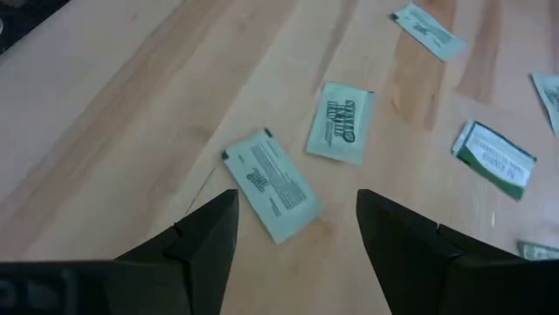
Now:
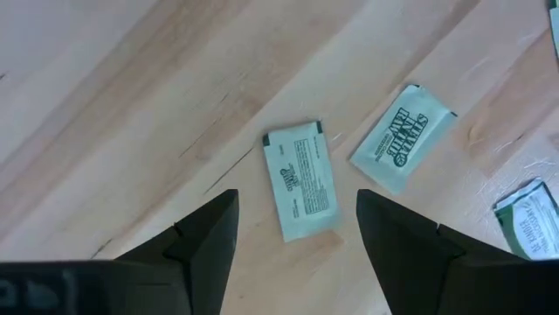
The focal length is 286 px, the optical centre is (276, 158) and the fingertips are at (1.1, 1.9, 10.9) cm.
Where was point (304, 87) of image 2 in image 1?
[244, 108]
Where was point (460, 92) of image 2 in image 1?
[368, 77]
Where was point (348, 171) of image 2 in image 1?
[310, 159]
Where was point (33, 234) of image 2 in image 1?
out of view
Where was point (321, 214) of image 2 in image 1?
[302, 206]
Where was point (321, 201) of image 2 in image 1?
[297, 193]
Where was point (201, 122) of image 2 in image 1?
[161, 159]
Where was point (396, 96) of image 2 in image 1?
[320, 94]
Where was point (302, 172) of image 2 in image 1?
[267, 172]
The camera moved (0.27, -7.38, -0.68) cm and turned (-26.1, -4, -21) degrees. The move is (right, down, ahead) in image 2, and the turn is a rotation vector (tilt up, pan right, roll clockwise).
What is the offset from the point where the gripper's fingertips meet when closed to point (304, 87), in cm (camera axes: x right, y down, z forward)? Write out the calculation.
In image 1: (244, 108)
Lens distortion: small
With the camera's turn undone = (244, 108) rotated by (26.1, 4, 21) degrees = (311, -53)
Parallax in y = -53 - 87 = -140 px
Pixels from centre = -53 - 158 = -211 px
Depth = (focal length · move down - pixels from centre · move ahead) / parallax = (286 · (-7.38) - (-211) · (-0.68)) / (-140) = (-2110.68 - 143.48) / (-140) = -2254.16 / (-140) = 16.1 cm
Right of the camera = (x - centre x) · depth / focal length = (304 - 276) · 16.1 / 286 = 1.6 cm
Down from the camera = (y - centre y) · depth / focal length = (87 - 158) · 16.1 / 286 = -4.0 cm
From the fingertips = (right, down, depth) - fingertips = (1.6, -4.0, 16.1) - (1.1, 1.9, 10.9) = (0.5, -5.9, 5.2) cm
Is that point where the fingertips would close? no
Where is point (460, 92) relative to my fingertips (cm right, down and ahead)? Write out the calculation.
In image 1: (368, 77)
Lens distortion: small
With the camera's turn undone = (368, 77) rotated by (26.1, 4, 21) degrees = (475, -40)
Parallax in y = -40 - 92 = -132 px
Pixels from centre = -40 - 158 = -198 px
Depth = (focal length · move down - pixels from centre · move ahead) / parallax = (286 · (-7.38) - (-198) · (-0.68)) / (-132) = (-2110.68 - 134.64) / (-132) = -2245.32 / (-132) = 17.0 cm
Right of the camera ≈ 11.1 cm
Down from the camera ≈ -3.9 cm
From the fingertips = (right, down, depth) - fingertips = (11.1, -3.9, 17.0) - (1.1, 1.9, 10.9) = (10.0, -5.8, 6.1) cm
Is that point where the fingertips would close? no
